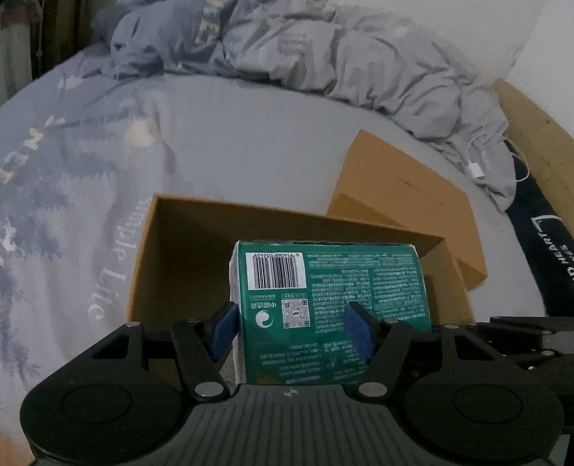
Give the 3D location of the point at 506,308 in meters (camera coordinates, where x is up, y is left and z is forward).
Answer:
(-0.136, -0.407, 0.377)

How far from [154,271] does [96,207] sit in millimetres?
167

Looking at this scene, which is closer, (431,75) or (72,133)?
(72,133)

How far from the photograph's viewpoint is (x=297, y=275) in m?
0.146

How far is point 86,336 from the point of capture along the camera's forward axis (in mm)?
187

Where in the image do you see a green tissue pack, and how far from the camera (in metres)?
[321, 294], 0.145 metres

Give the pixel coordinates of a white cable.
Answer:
[476, 168]

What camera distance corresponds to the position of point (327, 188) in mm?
413

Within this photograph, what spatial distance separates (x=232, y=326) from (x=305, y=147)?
1.323ft

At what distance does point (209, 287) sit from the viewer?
25.8 cm

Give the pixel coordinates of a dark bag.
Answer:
(550, 242)

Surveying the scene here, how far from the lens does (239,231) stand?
0.715 ft

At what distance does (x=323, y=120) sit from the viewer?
1.863 feet

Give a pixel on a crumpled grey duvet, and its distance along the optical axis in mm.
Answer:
[358,58], 651 mm

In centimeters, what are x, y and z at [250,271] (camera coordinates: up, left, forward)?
(-2.0, 1.9, 14.0)

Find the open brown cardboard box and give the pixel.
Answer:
(166, 257)

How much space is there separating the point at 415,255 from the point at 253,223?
4.81 inches

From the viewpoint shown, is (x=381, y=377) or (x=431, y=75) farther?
(x=431, y=75)

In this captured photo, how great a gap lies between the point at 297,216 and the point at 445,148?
72.4 cm

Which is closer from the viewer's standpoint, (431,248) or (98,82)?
(431,248)

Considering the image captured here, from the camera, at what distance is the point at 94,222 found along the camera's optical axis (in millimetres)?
261

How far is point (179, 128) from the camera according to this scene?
1.349 feet
